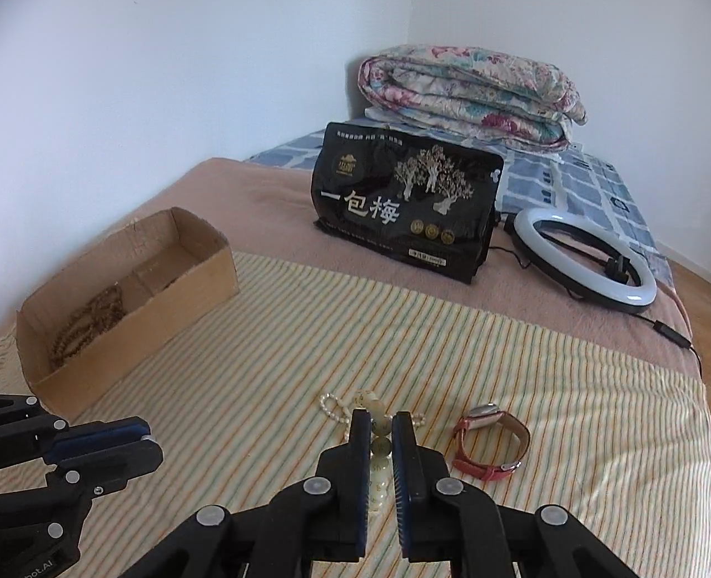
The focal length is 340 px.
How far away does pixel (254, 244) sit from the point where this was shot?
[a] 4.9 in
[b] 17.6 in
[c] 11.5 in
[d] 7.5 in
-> b
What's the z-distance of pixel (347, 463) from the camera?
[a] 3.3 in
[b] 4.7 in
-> a
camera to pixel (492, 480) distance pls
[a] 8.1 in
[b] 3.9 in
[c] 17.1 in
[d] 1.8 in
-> a
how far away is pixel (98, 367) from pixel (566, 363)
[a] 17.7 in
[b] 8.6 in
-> a
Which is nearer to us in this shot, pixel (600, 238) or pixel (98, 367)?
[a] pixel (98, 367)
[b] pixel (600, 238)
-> a
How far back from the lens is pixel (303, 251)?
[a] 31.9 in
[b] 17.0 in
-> b
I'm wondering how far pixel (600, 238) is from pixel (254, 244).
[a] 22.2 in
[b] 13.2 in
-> a
